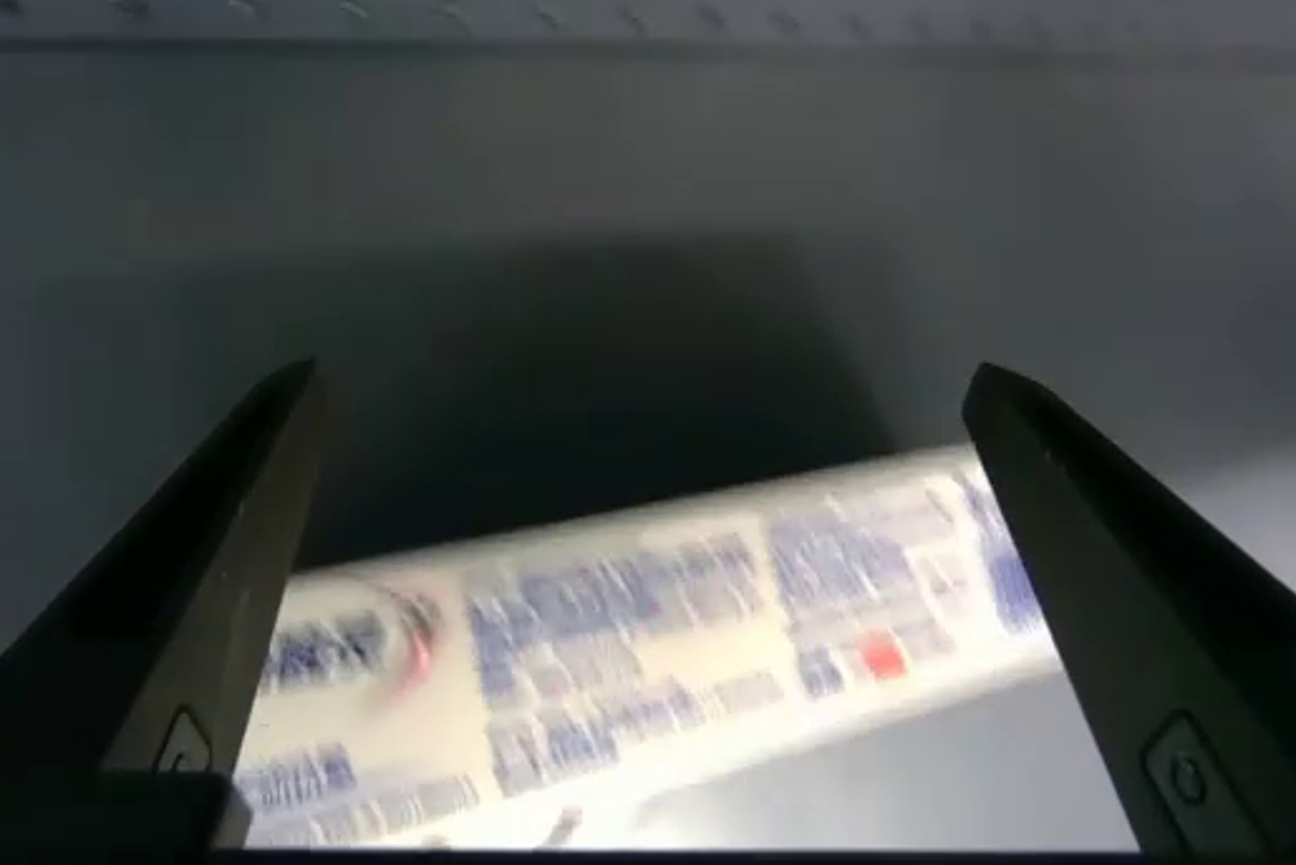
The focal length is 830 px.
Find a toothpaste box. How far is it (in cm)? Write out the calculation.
Position in the image: (528, 677)
Edge pixels: (607, 519), (661, 791)
Apparent span = √((661 - 607)² + (791 - 519)²) = 277 px
Actual span ≈ 4.7 cm
Depth = focal length · actual span / apparent span = 830 · 4.7 / 277 = 14.1 cm
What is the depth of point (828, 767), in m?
0.212
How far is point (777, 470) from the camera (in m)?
0.230
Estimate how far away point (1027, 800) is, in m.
0.226
